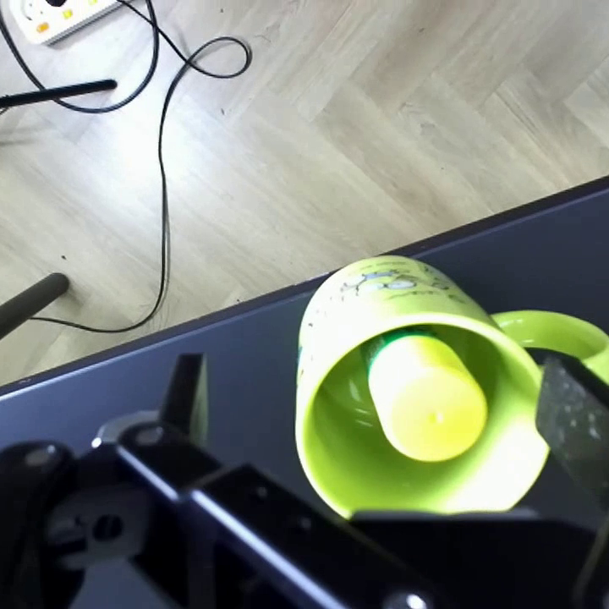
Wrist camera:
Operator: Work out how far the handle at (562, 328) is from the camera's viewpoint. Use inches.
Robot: The handle at (562, 328) sits about 9.9 inches away.
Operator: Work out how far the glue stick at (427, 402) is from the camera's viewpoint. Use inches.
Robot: The glue stick at (427, 402) sits about 7.1 inches away.
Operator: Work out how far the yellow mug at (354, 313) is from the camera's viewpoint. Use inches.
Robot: The yellow mug at (354, 313) sits about 8.7 inches away.
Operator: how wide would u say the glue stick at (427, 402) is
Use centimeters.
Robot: 3.0 centimeters
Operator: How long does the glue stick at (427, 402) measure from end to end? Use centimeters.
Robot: Maybe 4.3 centimeters.
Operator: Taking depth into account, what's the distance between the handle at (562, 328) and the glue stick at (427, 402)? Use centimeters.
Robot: 10.5 centimeters or so.
